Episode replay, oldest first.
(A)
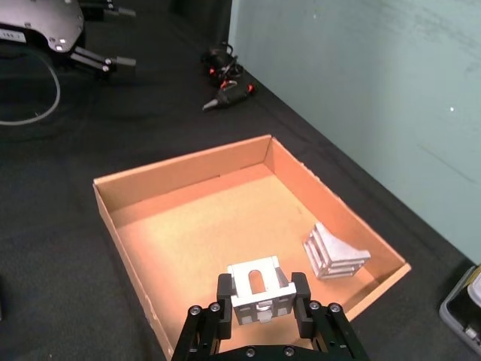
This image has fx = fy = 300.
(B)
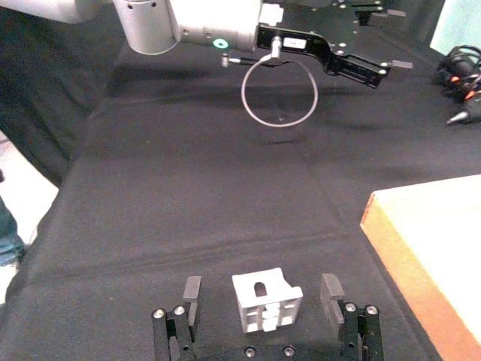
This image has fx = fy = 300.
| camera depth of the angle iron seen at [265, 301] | 0.164 meters |
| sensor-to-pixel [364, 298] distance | 0.206 meters |
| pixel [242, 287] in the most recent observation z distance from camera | 0.200 meters |
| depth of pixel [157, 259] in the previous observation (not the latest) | 0.253 meters |
